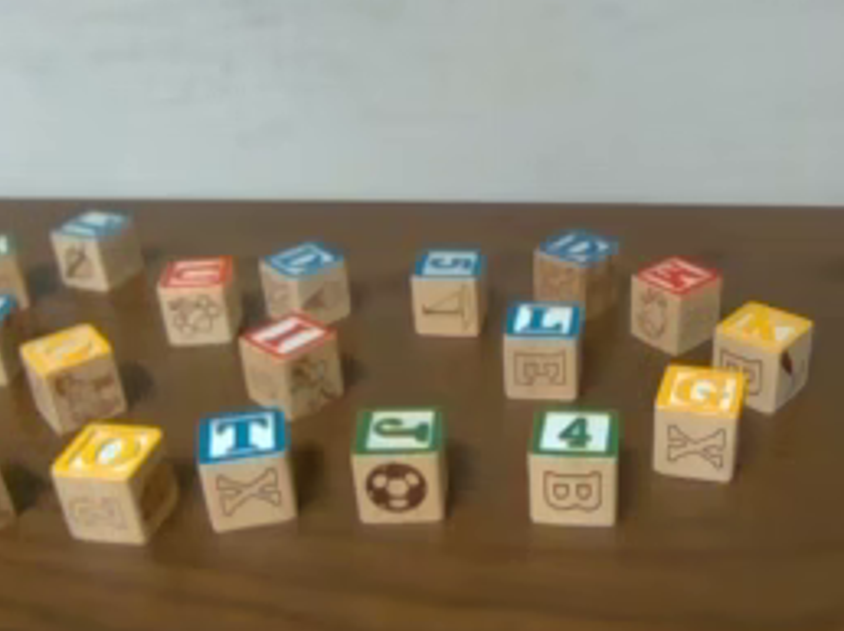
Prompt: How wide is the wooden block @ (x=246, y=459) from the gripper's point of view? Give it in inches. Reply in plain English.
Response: About 1.2 inches across.

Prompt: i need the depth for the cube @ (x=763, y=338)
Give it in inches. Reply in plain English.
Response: Somewhere near 16.6 inches.

